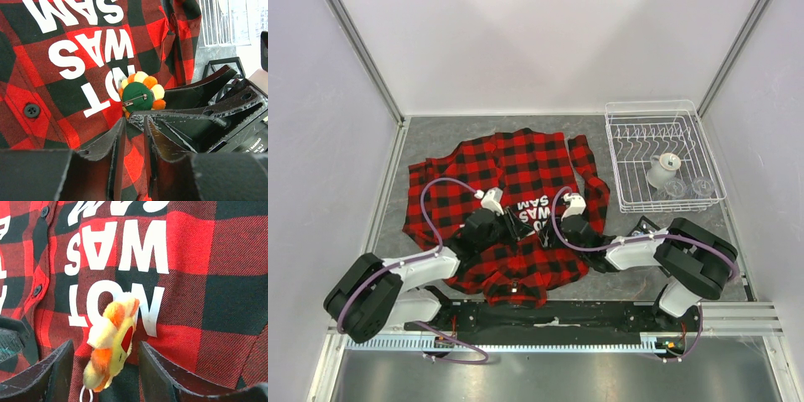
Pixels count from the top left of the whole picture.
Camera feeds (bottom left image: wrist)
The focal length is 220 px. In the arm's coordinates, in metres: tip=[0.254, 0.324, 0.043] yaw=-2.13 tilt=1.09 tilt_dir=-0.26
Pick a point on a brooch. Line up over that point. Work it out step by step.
Brooch: at (112, 341)
Spot straight below the gripper: (120, 347)
Error right in the picture ≈ 0.015 m (as if seen from straight overhead; perspective puts the point's pixel left of the landing spot)
Error up in the picture ≈ 0.002 m
Picture right, in the arm's axes = (cos(yaw), sin(yaw)) = (cos(-2.13), sin(-2.13)) = (-0.531, -0.848)
Picture up, in the arm's axes = (-sin(yaw), cos(yaw)) = (0.848, -0.531)
Move = error right · picture right + error up · picture up = 0.015 · (-0.531, -0.848) + 0.002 · (0.848, -0.531) = (-0.006, -0.014) m
Goal = tip + move = (0.254, 0.324) + (-0.006, -0.014) = (0.248, 0.310) m
Distance to move = √((-0.006)² + (-0.014)²) = 0.015 m
Lined up already (within 0.02 m)? 0.015 < 0.02, so yes
